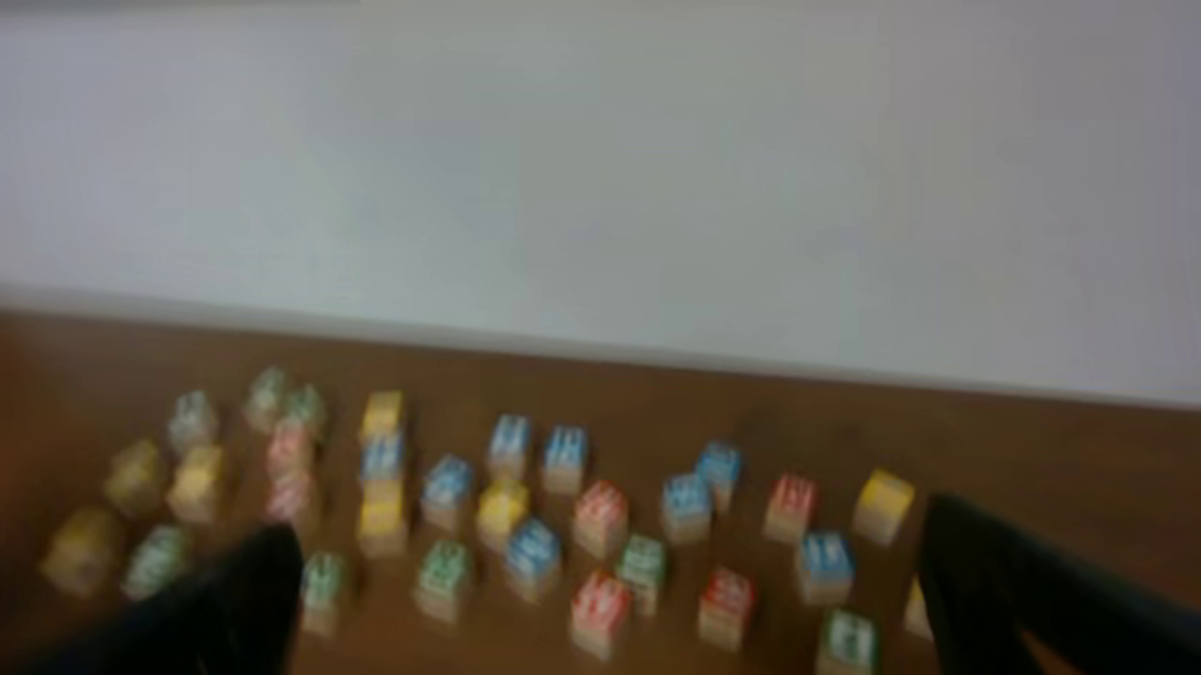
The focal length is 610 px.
The camera is separated from the cube @ (886, 497) by 460 millimetres.
Judging from the image, the cube @ (886, 497) is about 51 millimetres long.
